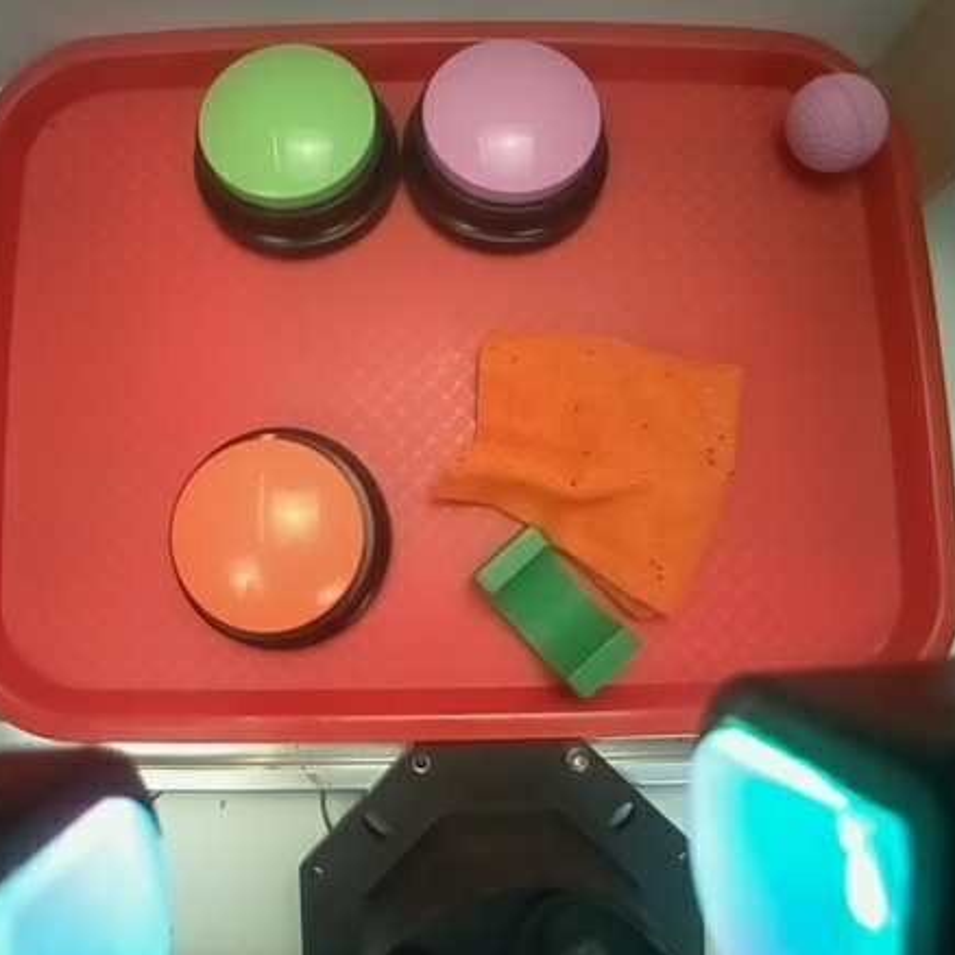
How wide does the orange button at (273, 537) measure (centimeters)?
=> Close to 7.8 cm.
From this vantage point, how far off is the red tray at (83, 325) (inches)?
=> 11.5 in or so.
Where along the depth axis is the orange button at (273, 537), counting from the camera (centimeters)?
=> Somewhere near 25.2 cm.
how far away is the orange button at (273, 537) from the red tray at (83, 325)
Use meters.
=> Best guess: 0.131 m.
